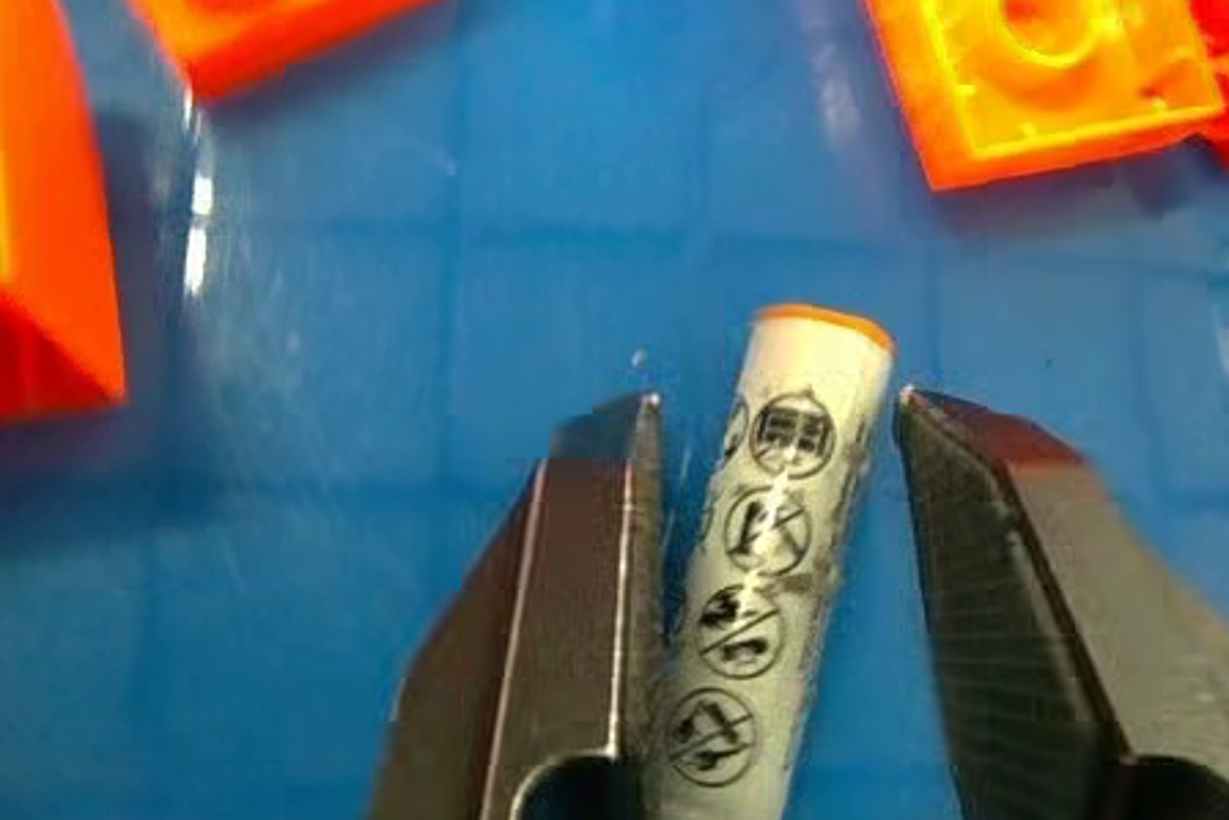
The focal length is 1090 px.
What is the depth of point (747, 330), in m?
0.116
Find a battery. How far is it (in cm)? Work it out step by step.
Position in the image: (796, 440)
Endpoints: (691, 564), (832, 598)
Size in pixels = sqrt((832 - 691)^2 + (598 - 564)^2) = 145 px
Real size: about 1.3 cm
Distance from the camera = focal length * real size / size in pixels = 1090 * 1.3 / 145 = 9.8 cm
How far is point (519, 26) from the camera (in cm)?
11.8
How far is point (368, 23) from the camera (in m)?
0.112
